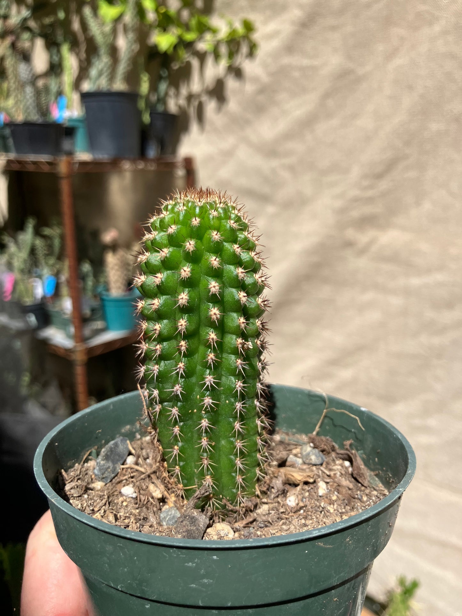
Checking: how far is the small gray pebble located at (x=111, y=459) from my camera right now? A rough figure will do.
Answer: 0.22 m.
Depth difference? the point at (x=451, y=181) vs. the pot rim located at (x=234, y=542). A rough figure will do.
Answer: 0.15 m.
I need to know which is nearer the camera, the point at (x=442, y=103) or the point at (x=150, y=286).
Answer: The point at (x=150, y=286).
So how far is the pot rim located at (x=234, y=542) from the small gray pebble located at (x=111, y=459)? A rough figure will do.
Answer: 0.07 m.
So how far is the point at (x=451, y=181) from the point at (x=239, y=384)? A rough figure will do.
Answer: 0.18 m.
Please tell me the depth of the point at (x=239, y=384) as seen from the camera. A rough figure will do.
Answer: 0.19 m.
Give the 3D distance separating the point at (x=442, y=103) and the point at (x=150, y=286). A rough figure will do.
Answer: 0.19 m.
